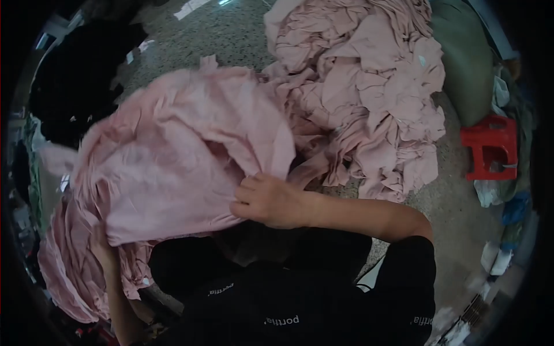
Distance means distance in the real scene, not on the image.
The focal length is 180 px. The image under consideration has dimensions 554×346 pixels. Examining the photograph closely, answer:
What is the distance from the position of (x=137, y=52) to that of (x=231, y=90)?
717mm

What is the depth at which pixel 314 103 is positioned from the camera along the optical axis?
49.8 cm

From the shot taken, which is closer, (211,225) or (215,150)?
(211,225)

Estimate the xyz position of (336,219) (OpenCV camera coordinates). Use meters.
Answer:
(0.090, 0.072, 0.237)

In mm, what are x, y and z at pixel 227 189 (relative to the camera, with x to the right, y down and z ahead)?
(-85, 36, 315)

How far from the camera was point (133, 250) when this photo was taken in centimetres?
42.4

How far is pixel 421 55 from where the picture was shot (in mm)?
370

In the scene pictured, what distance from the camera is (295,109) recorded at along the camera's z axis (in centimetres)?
55.3

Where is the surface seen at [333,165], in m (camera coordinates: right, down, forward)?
(0.193, -0.014, 0.552)

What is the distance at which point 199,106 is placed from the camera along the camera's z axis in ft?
1.139

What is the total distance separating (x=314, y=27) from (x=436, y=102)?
2.814 ft

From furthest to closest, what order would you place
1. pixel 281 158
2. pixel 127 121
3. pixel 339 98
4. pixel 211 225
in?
1. pixel 339 98
2. pixel 127 121
3. pixel 281 158
4. pixel 211 225

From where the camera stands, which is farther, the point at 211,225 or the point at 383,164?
the point at 383,164

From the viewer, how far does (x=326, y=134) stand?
0.571 meters

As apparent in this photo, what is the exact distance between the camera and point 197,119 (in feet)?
1.143

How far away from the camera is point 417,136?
48.6 centimetres

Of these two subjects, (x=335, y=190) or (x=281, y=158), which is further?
(x=335, y=190)

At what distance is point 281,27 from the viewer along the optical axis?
378mm

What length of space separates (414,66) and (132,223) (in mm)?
921

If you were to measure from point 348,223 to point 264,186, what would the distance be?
136 millimetres

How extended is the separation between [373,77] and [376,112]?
11.1cm

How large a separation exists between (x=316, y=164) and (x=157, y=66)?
0.777 metres

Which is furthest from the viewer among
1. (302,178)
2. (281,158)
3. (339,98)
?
(302,178)
